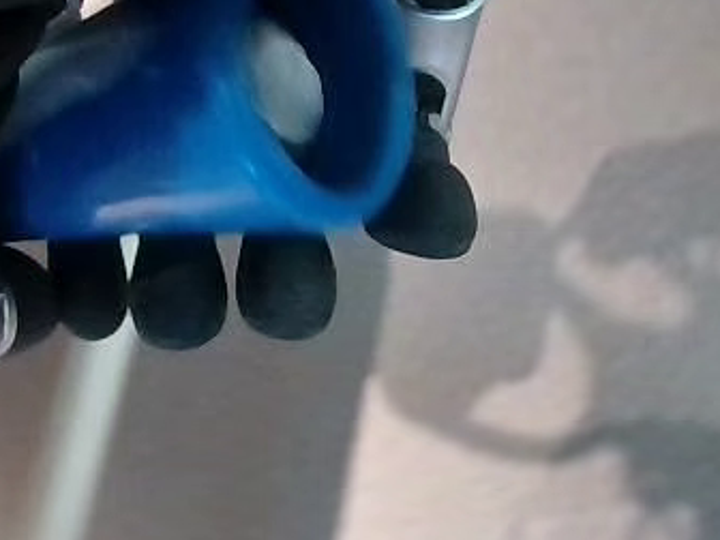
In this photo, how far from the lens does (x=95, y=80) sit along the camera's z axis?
0.08m

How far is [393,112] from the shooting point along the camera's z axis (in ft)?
0.30

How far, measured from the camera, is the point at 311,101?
9.1cm

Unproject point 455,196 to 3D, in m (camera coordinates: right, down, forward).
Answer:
(0.015, -0.012, 0.119)

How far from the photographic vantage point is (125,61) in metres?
0.08

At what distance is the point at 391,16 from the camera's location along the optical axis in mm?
91

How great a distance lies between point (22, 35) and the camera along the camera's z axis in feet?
0.18

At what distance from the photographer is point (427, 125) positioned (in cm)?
13.1

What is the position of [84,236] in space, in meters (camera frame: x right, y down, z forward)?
(-0.041, -0.005, 0.095)

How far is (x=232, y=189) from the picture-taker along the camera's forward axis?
76mm

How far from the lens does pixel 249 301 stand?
11.4 cm

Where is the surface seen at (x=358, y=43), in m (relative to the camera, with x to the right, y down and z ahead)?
(0.000, -0.029, 0.091)
